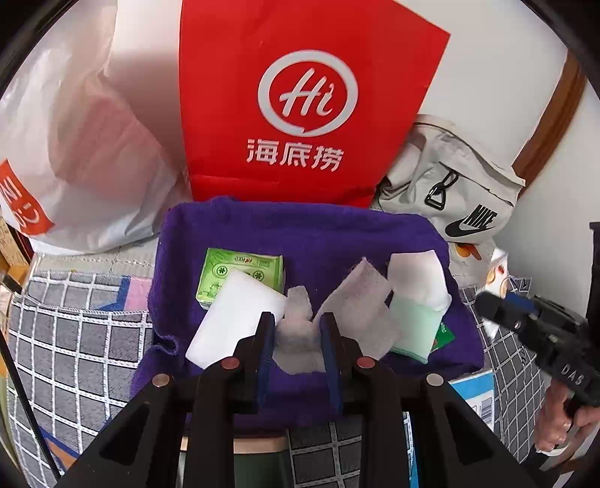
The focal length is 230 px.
<question>Camera-to-pale green cloth at column 416, row 323 range (inches)?</question>
<answer>Around 8.3 inches.</answer>
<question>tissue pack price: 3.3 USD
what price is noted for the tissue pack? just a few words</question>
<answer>3.3 USD</answer>
<question>Give the depth of the red paper bag at column 300, row 101 relative to the camera. Answer in inches.</question>
<answer>Around 6.4 inches.</answer>
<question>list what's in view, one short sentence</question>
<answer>A red bag with a Hi logo, a white plastic bag, a pale Nike bag, a purple towel with white pieces and a green packet on it, a checked cloth, black grippers and part of a hand.</answer>
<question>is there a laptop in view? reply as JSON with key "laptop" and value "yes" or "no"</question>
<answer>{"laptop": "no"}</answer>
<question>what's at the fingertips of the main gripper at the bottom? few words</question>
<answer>a crumpled white tissue-like piece</answer>
